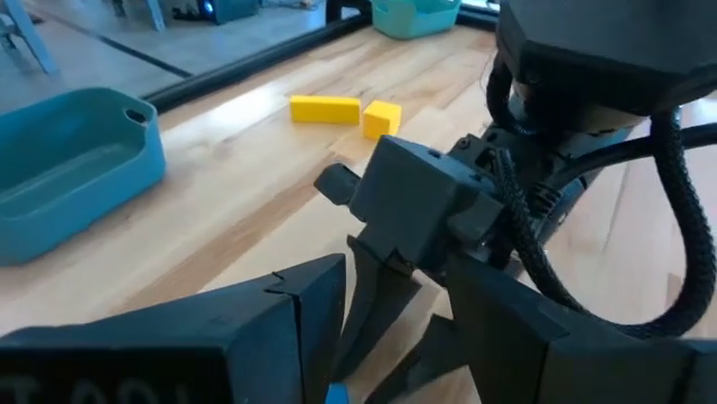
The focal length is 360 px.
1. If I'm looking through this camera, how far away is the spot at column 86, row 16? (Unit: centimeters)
roughly 313.1 centimeters
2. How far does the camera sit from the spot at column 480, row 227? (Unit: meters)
roughly 0.122 meters
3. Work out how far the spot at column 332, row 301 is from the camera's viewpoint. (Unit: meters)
roughly 0.079 meters
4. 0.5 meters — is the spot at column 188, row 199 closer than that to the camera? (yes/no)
yes
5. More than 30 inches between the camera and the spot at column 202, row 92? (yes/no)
no
